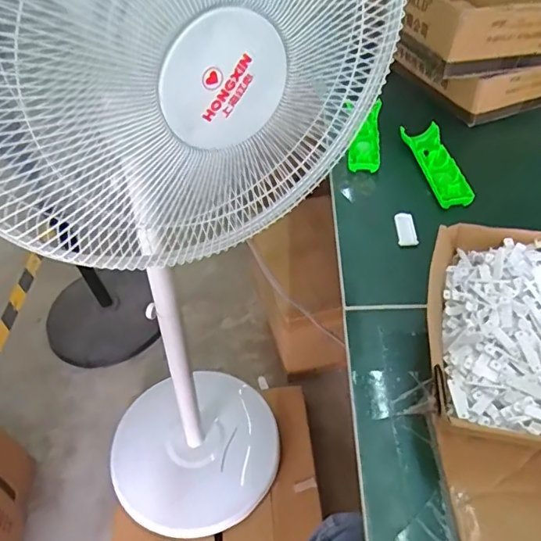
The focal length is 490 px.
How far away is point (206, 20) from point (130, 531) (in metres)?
1.01

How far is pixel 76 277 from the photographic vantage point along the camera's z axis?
149.6cm

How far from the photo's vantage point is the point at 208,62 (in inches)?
12.90

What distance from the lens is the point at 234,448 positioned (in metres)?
1.08

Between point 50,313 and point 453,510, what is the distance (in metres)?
1.33

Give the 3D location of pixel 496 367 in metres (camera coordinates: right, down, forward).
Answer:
(0.195, 0.084, 0.422)

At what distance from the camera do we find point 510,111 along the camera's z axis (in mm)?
740

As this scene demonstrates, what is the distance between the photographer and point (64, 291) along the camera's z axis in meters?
1.47

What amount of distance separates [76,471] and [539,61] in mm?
1194

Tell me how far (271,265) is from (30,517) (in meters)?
0.78

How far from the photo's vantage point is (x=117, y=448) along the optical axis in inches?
42.59

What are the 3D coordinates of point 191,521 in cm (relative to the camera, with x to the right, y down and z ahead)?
(-16.0, 50.5, 98.4)

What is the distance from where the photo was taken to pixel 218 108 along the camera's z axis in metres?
0.35

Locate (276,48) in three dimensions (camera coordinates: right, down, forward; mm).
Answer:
(4, -158, 346)

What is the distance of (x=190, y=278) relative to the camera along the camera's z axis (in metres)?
1.59

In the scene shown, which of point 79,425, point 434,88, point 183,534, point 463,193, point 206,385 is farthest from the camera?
point 79,425

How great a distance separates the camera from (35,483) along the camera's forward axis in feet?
3.66

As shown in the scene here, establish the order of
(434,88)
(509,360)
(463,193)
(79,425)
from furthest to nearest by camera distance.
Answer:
(79,425), (434,88), (463,193), (509,360)

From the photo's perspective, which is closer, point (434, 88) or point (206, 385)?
point (434, 88)

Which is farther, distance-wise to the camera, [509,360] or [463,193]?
[463,193]

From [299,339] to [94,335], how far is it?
616 mm

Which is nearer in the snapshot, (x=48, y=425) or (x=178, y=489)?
(x=178, y=489)

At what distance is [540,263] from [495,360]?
0.380 ft
